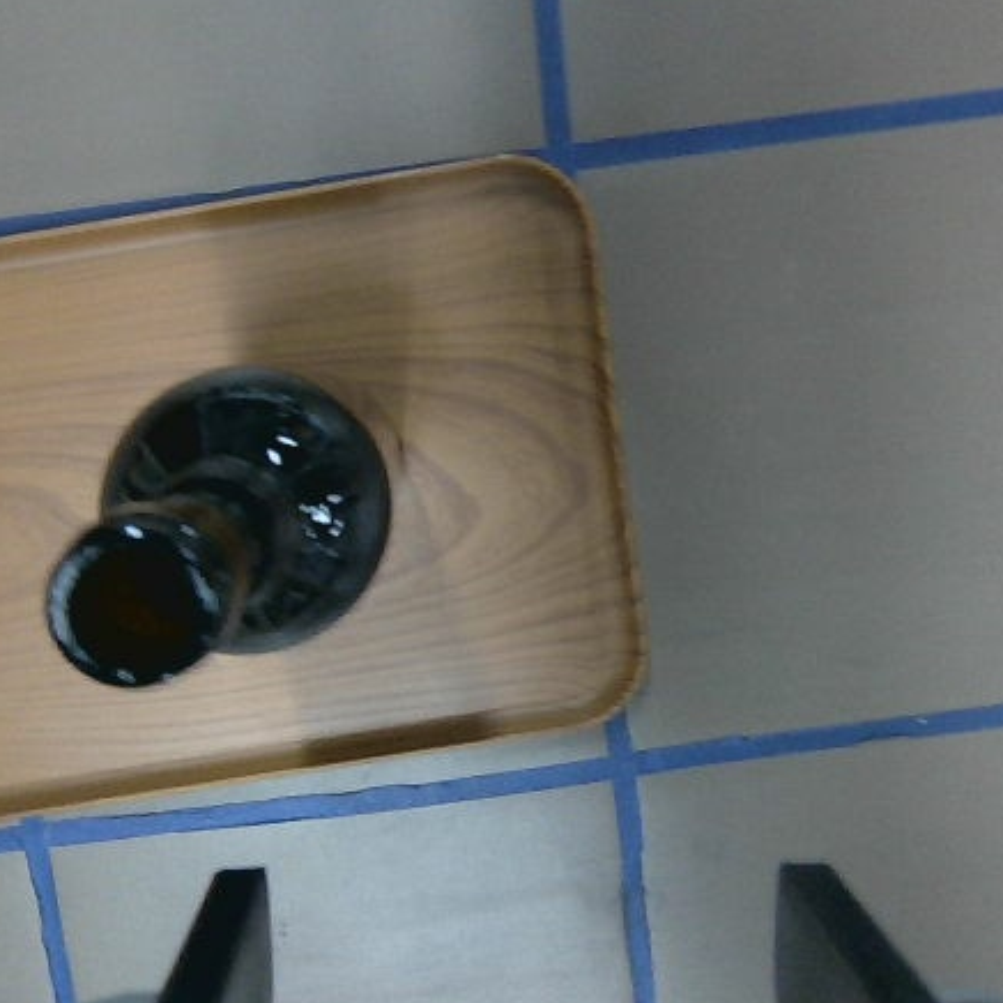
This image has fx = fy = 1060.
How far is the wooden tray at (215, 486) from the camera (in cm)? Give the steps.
Physical span ≈ 22.1 cm
Opposite edges: (171, 212), (261, 771)
Apparent span = sqrt((261 - 171)^2 + (771 - 212)^2) = 566 px
Distance = focal length * physical span / apparent span = 1060 * 22.1 / 566 = 41.4 cm
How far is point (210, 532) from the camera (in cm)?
21.8
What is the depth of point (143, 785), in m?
0.432
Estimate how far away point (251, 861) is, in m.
0.440
